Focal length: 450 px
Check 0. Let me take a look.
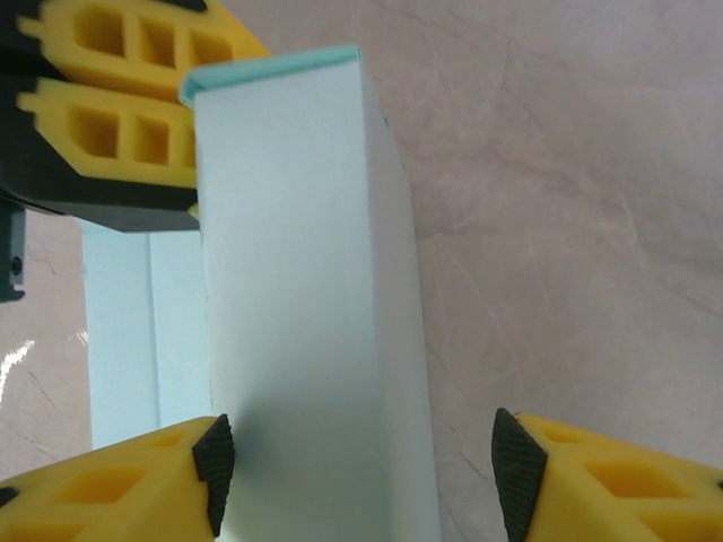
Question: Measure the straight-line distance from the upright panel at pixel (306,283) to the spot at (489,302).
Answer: approx. 10.4 cm

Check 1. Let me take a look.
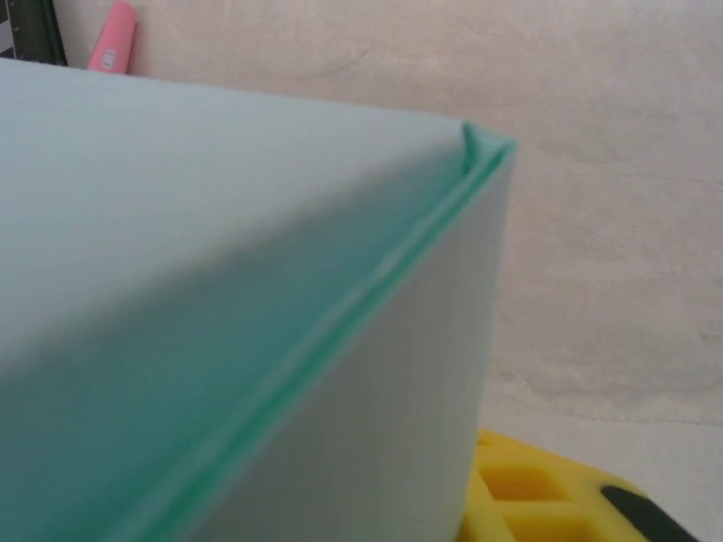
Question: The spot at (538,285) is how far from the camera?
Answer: approx. 25.8 cm

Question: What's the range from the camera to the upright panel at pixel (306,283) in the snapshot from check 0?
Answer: approx. 9.1 cm

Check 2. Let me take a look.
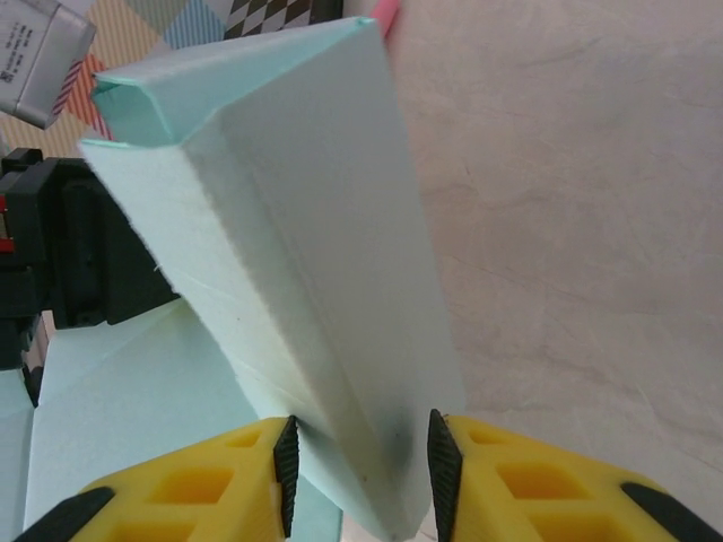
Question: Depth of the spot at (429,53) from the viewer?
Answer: approx. 43.6 cm

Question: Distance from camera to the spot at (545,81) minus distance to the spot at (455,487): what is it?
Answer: approx. 27.6 cm

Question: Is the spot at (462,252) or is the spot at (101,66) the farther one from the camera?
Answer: the spot at (101,66)

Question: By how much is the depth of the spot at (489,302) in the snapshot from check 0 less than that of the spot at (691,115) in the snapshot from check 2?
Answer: 10.1 cm

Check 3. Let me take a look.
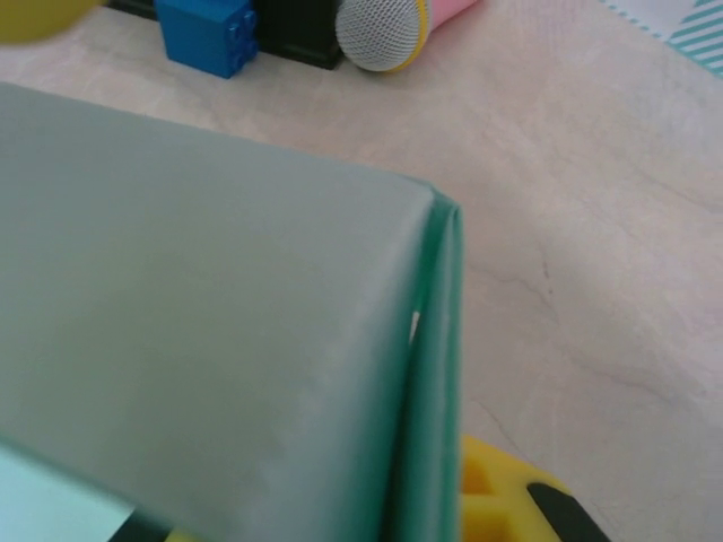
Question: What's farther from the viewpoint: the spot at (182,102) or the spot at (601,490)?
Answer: the spot at (182,102)

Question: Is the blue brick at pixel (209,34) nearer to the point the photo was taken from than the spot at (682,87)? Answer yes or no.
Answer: yes

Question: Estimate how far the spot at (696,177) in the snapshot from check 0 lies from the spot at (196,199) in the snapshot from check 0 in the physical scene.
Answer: approx. 16.1 cm

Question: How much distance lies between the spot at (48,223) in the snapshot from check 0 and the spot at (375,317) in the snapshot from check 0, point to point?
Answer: approx. 27.6 cm

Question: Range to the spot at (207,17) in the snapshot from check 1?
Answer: approx. 40.7 cm

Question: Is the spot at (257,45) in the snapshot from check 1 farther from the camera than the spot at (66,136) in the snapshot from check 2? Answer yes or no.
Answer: no

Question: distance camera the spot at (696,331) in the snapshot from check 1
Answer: approx. 23.2 cm

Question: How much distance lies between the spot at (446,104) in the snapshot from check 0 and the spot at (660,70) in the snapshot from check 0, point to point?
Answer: approx. 7.5 cm

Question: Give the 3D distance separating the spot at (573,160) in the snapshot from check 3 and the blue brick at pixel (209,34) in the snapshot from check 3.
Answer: approx. 20.7 cm

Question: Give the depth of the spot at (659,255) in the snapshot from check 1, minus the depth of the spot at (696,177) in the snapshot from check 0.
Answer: 9.9 cm

